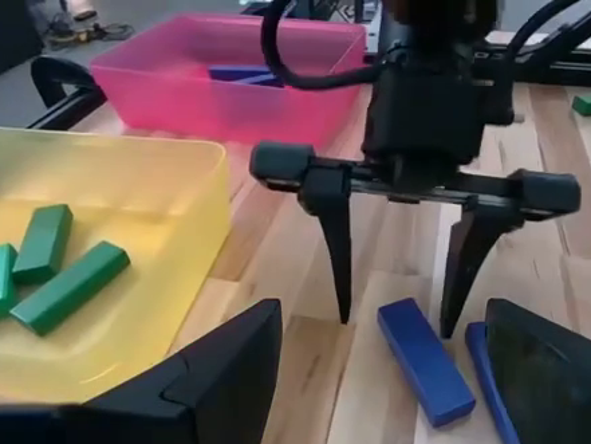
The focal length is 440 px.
The side-to-side move that centers the gripper on the blue block at (433, 376) is 3.5 cm right.
With the gripper as reference, the yellow tray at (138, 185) sits to the left.
Along the gripper's pointing direction, the blue block at (433, 376) lies ahead of the fingertips by 10.1 cm.
The camera is separated from the yellow tray by 36.3 cm.
To point straight at the blue block at (433, 376), the robot's hand shifts in its camera picture down.
The left/right displacement of the green block at (73, 287) relative to the tool tip is 19.4 cm left.
